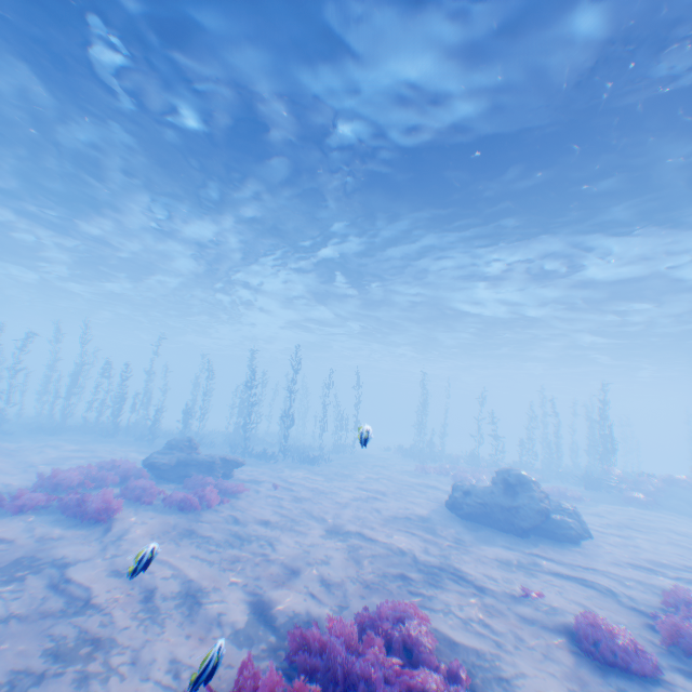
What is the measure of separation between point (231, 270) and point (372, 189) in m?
14.2

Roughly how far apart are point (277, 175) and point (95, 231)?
46.9 feet

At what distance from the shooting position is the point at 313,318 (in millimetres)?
35688

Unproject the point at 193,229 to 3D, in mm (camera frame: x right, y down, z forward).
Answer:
(-8526, -6477, 19281)

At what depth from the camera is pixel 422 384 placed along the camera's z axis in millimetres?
33938

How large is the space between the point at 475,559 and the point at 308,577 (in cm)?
517

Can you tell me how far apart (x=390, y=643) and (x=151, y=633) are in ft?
12.6

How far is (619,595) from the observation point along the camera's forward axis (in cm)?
874

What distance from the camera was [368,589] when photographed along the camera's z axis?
25.1 feet

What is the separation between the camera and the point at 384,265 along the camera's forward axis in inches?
831

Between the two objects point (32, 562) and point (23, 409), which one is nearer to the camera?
point (32, 562)

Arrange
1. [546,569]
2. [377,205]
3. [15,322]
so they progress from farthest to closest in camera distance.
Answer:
[15,322] > [377,205] > [546,569]

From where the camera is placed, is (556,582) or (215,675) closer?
(215,675)

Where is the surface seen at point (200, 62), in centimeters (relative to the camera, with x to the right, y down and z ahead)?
(-399, -779, 949)

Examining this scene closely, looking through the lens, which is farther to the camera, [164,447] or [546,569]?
[164,447]

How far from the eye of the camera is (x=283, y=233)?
18.5 metres

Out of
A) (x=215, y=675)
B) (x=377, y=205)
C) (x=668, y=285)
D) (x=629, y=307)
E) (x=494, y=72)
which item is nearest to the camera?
(x=215, y=675)

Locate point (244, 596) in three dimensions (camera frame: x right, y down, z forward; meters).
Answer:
(-2.00, 4.96, 6.86)

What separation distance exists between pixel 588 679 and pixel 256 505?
10275 mm

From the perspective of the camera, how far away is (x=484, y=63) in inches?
342

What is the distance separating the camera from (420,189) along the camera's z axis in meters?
13.8

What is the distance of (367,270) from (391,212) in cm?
683

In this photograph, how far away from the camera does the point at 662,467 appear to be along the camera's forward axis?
62281mm
